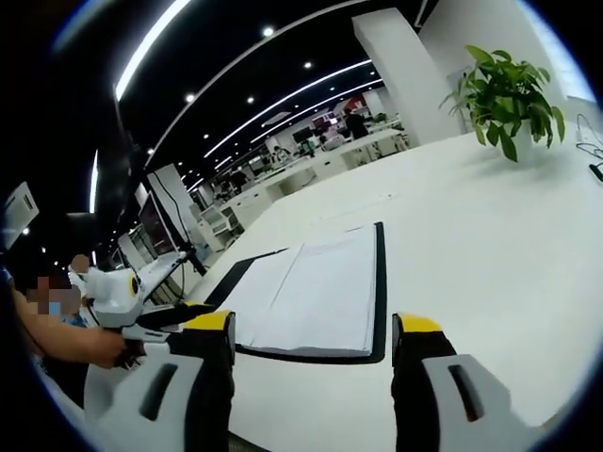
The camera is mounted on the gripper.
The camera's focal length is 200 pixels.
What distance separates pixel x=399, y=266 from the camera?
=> 0.9 feet
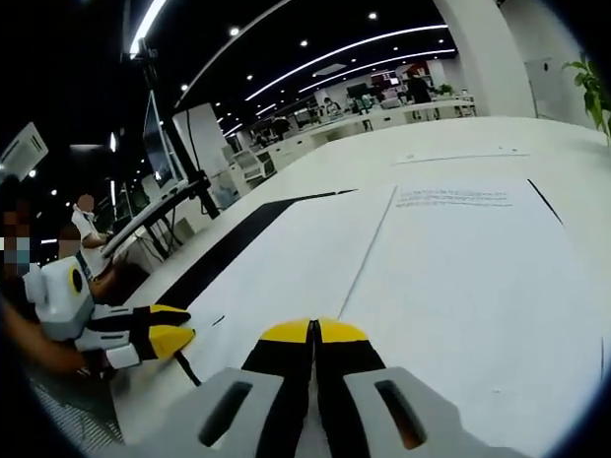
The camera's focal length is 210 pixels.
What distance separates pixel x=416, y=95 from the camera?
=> 10.1 feet
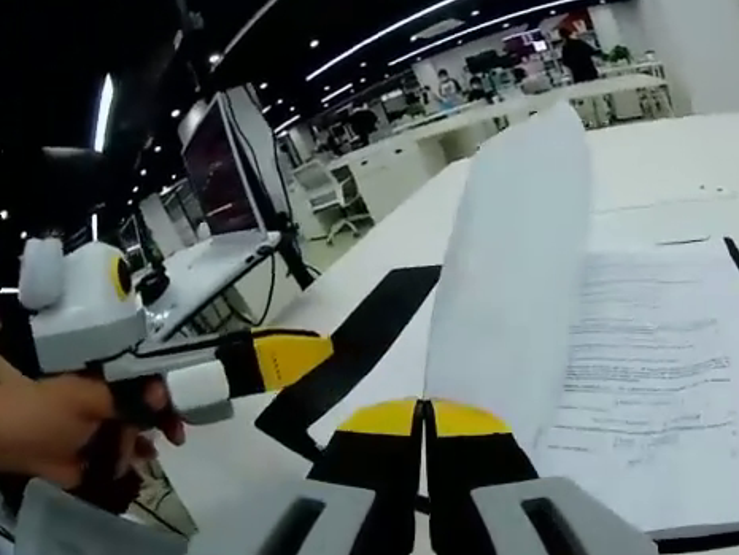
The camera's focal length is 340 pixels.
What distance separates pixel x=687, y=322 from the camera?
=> 0.6 feet
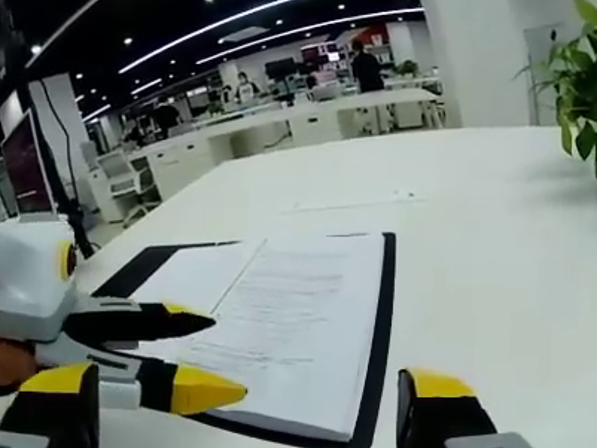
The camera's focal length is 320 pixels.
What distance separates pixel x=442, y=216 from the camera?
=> 1.5 feet
